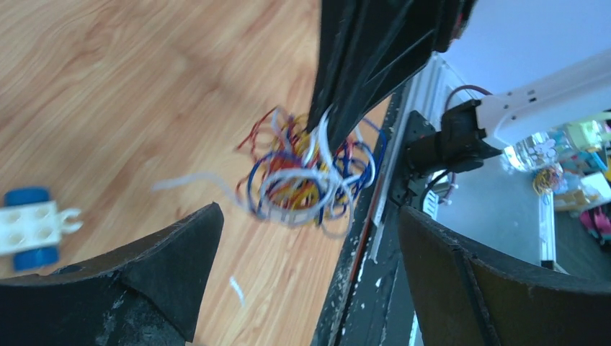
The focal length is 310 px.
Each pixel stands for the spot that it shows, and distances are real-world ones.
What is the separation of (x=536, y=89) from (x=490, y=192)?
36.0 cm

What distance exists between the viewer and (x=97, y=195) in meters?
0.284

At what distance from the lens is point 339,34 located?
0.140 meters

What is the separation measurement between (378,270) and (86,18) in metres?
0.461

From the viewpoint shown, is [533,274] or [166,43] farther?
[166,43]

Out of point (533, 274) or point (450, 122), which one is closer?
point (533, 274)

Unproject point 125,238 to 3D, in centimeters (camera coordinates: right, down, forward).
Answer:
(-17.2, 5.9, 28.7)

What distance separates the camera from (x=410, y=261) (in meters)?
0.130

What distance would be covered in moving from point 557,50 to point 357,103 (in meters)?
0.689

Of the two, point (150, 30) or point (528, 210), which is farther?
point (528, 210)

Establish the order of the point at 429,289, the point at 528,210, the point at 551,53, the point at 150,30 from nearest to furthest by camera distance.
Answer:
the point at 429,289 → the point at 150,30 → the point at 551,53 → the point at 528,210

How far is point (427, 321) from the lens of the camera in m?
0.111

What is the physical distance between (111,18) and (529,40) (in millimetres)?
722

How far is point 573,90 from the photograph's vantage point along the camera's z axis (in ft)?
1.111

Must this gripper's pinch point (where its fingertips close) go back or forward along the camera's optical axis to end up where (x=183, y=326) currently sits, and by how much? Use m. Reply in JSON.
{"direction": "back", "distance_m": 0.045}

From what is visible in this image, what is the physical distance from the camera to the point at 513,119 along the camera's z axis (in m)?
0.386

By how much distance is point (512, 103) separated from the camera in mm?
389

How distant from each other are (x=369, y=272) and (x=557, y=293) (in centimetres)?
40.1

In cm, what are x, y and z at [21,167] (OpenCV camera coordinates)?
(-24.3, -0.7, 25.8)

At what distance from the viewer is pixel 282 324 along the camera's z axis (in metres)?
0.351

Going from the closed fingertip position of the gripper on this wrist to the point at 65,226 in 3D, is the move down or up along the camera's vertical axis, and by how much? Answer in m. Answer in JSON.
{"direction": "down", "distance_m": 0.023}

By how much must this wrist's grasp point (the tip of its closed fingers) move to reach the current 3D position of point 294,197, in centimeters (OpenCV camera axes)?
(-0.7, -0.7, 0.5)

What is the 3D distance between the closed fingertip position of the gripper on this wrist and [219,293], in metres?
0.222

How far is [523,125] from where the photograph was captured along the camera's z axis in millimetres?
381

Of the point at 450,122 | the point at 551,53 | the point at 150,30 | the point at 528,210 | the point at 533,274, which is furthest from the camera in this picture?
the point at 528,210

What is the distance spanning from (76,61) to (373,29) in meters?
0.310

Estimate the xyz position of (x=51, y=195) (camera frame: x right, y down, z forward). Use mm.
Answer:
(-224, 17, 265)
